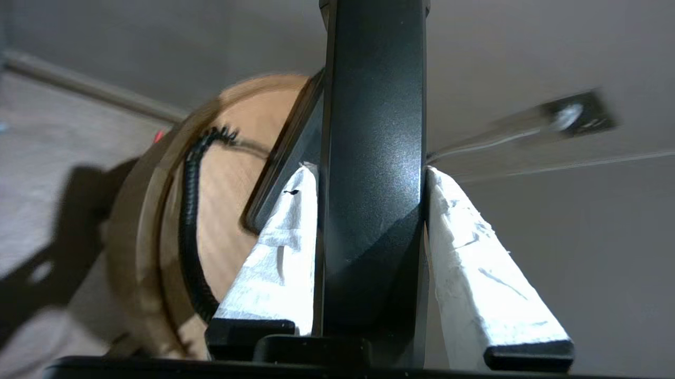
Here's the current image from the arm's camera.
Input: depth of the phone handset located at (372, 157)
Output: 0.101 m
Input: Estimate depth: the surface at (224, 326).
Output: 0.061 m
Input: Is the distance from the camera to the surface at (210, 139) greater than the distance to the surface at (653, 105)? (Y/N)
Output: N
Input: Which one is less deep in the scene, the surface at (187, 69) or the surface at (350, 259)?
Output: the surface at (350, 259)
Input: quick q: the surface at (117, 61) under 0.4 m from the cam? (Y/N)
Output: N
